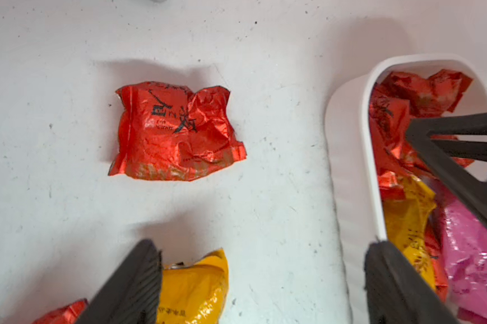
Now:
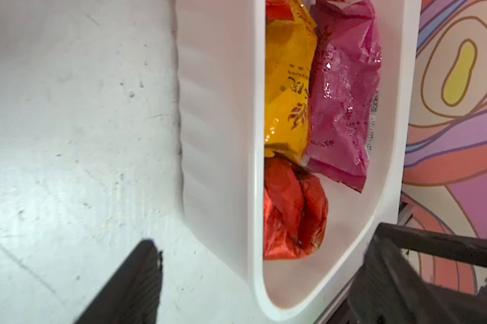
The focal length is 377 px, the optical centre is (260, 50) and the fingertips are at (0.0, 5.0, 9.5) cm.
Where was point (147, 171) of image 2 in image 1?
[329, 303]
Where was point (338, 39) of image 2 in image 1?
[452, 204]
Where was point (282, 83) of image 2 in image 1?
[404, 243]
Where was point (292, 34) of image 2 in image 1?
[408, 208]
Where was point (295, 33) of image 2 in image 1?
[410, 207]
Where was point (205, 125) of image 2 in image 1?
[359, 271]
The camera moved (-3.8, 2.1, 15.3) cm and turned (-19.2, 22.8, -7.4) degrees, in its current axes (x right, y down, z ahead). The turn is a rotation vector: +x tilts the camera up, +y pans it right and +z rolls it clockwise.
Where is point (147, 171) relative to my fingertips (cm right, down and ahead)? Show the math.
In image 1: (329, 303)
Lens distortion: small, but non-square pixels can throw off triangulation
Estimated depth ≈ 18.7 cm
Right of the camera ≈ -5.7 cm
Down from the camera ≈ 5.6 cm
From the fingertips = (right, down, depth) - fingertips = (-5.7, 5.6, 18.7) - (0.0, 5.0, 9.5) = (-5.7, 0.6, 9.2) cm
Between the fingers? no
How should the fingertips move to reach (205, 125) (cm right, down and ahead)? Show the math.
In image 1: (359, 271)
Lens distortion: small, but non-square pixels can throw off triangulation
Estimated depth ≈ 17.2 cm
Right of the camera ≈ -2.5 cm
Down from the camera ≈ 3.2 cm
From the fingertips = (right, down, depth) - fingertips = (-2.5, 3.2, 17.2) - (0.0, 5.0, 9.5) = (-2.5, -1.8, 7.7) cm
Between the fingers? no
